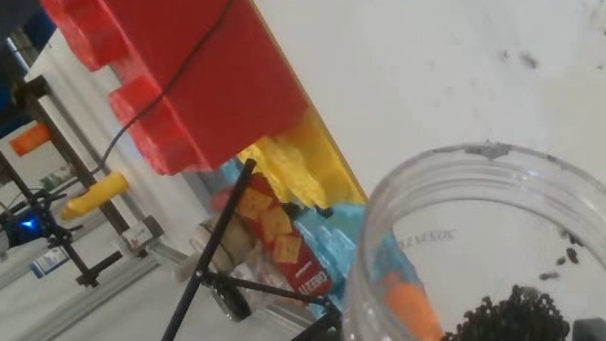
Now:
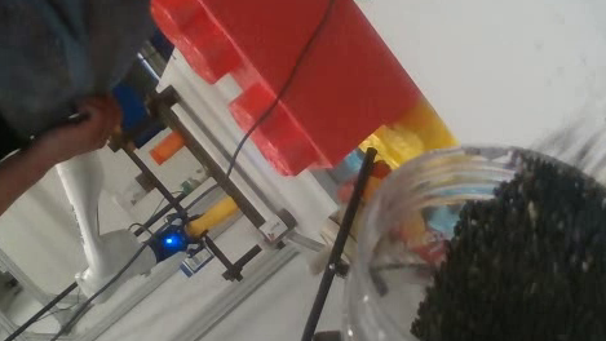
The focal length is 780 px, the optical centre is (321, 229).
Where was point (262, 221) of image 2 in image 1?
[126, 227]
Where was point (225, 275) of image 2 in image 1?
[79, 280]
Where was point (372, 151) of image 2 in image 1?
[252, 162]
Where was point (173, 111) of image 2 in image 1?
[41, 104]
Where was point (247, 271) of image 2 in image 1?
[104, 278]
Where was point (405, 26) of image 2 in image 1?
[303, 33]
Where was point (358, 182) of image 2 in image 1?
[234, 192]
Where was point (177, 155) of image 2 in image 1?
[40, 149]
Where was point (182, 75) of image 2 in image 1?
[57, 65]
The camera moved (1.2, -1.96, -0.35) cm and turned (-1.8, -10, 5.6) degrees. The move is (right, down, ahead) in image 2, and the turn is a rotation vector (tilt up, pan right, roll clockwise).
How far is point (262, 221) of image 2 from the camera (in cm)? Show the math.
In image 1: (126, 227)
Lens distortion: small
Without the rotation = (126, 227) rotated by (1.8, 10, -5.6) degrees = (265, 215)
Parallax in y = 215 − 221 = -6 px, too small to triangulate
Depth ≈ 249.9 cm
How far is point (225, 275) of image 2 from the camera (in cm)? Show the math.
In image 1: (79, 280)
Lens distortion: small
Without the rotation = (79, 280) rotated by (1.8, 10, -5.6) degrees = (227, 270)
Parallax in y = 270 − 275 = -5 px, too small to triangulate
Depth ≈ 260.7 cm
